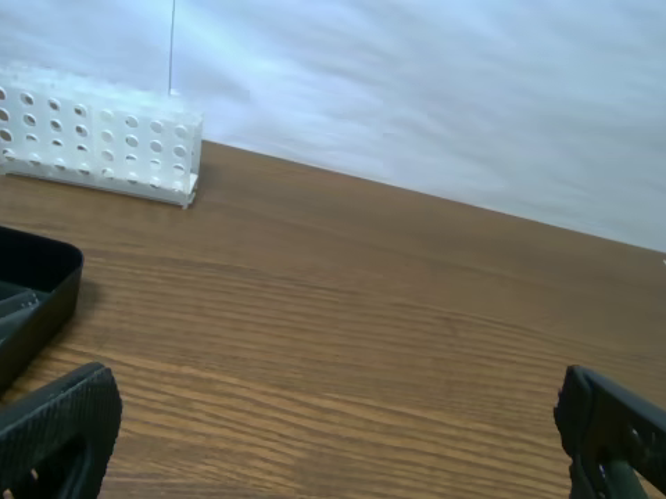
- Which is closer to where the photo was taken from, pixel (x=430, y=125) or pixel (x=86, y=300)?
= pixel (x=86, y=300)
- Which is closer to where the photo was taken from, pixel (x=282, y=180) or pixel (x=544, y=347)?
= pixel (x=544, y=347)
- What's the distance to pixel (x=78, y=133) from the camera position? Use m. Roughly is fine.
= 0.42
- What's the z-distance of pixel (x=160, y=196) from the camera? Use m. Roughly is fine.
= 0.46
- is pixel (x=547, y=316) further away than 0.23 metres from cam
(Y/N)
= Y
